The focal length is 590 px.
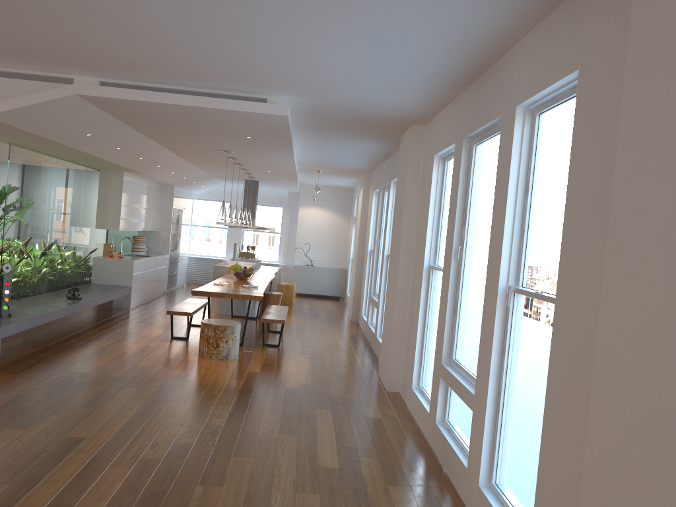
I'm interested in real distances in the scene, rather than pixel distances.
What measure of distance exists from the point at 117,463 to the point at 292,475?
42.6 inches

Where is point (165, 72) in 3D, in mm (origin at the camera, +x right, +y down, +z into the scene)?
(-1378, -1446, 4673)

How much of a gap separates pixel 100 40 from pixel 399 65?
2.03 metres

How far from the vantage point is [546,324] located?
2.77 metres

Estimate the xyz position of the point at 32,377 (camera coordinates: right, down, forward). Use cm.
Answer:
(-276, 113, 530)

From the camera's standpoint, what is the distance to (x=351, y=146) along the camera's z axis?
7665 millimetres

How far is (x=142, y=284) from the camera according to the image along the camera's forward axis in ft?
34.3

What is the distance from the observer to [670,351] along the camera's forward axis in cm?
152

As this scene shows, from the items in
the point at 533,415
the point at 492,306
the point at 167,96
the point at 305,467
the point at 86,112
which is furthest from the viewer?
the point at 86,112

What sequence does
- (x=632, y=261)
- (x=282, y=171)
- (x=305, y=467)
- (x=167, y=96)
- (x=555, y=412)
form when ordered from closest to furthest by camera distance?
1. (x=632, y=261)
2. (x=555, y=412)
3. (x=305, y=467)
4. (x=167, y=96)
5. (x=282, y=171)

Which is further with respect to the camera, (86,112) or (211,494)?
(86,112)

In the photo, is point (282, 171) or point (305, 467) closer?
point (305, 467)

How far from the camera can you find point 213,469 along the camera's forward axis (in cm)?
368

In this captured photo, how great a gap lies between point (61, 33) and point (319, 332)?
241 inches

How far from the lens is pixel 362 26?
326cm

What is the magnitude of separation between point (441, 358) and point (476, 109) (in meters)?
1.82

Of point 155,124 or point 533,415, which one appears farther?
point 155,124

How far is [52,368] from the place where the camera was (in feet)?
18.7

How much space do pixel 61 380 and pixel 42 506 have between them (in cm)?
248

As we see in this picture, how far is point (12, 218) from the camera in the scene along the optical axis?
6981mm

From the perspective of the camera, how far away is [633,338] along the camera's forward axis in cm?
169

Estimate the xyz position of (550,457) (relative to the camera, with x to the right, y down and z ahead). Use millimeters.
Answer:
(883, 844, 2427)

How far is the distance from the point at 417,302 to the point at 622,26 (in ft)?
11.6
